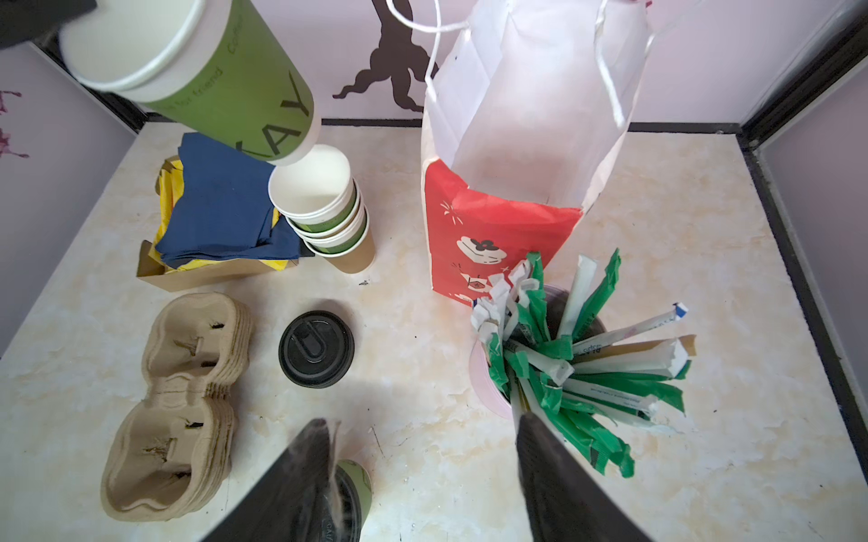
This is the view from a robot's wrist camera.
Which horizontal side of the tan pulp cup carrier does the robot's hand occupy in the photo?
right
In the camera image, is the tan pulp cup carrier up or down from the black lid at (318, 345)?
down
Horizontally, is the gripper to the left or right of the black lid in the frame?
right
